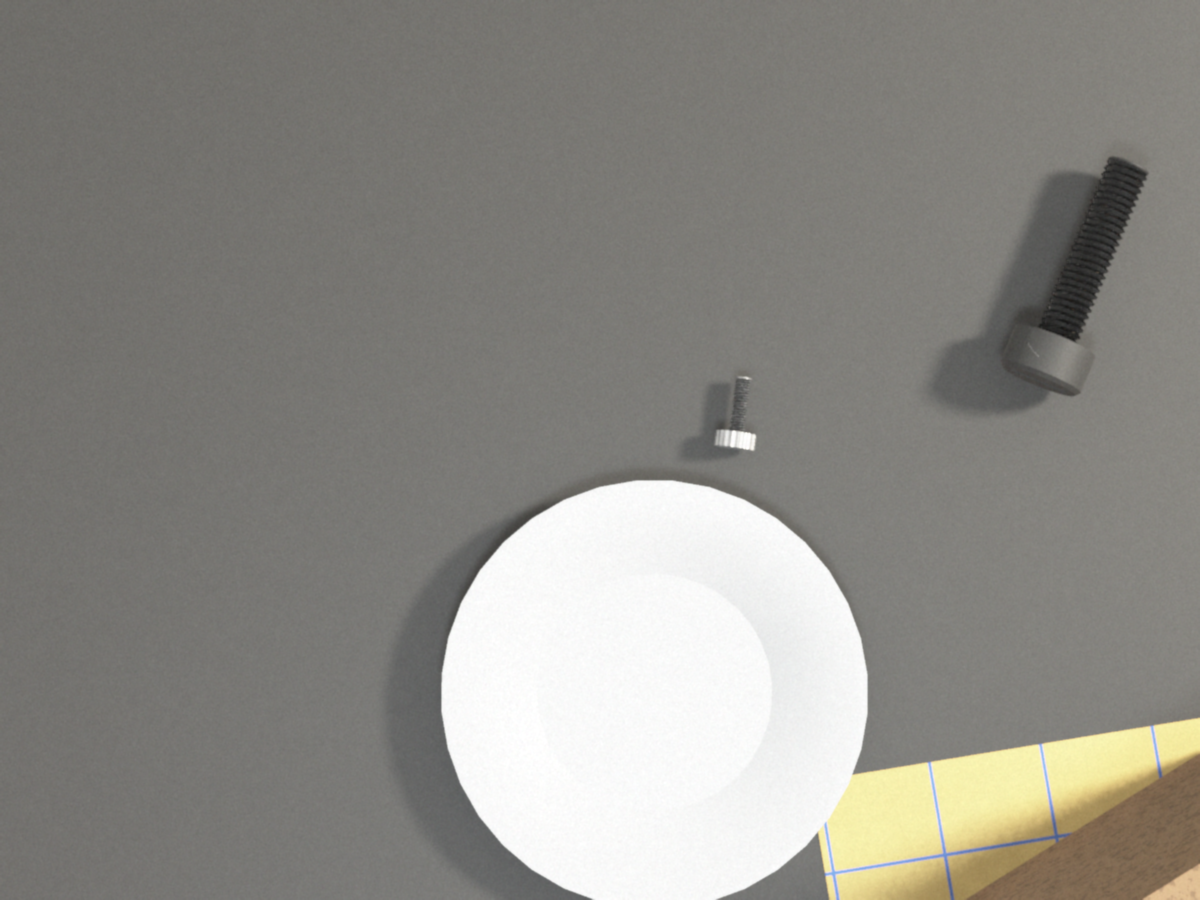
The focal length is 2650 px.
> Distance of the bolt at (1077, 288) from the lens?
~93.1 centimetres
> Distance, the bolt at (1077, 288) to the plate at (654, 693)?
~20.7 centimetres
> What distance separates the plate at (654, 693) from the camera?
~94.2 centimetres
